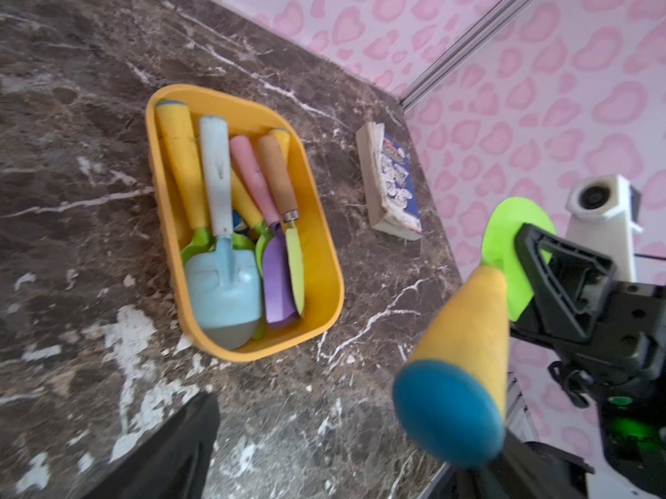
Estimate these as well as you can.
(1) Let me check the distance from the spot at 85,77 to the spot at 103,263. Use mm. Roughly is fine. Return JSON.
Solution: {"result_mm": 178}
(2) Okay, the spot at 191,111 versus the spot at 646,217: which one's closer to the camera? Return JSON.
Solution: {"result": "spot at 191,111"}
(3) What distance separates the spot at 103,263 from the camera in mm? Roughly is fine. Return JSON.
Solution: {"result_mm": 234}
(4) the depth at the spot at 85,77 in mm? Roughly is fine. Return JSON.
Solution: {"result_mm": 270}
(5) Which is at less depth: the spot at 653,462 or the spot at 148,26? Return JSON.
Solution: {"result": "spot at 653,462"}
(6) how far is it the spot at 148,26 to the spot at 299,279
Use mm. Roughly is fine. Return JSON.
Solution: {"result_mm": 339}
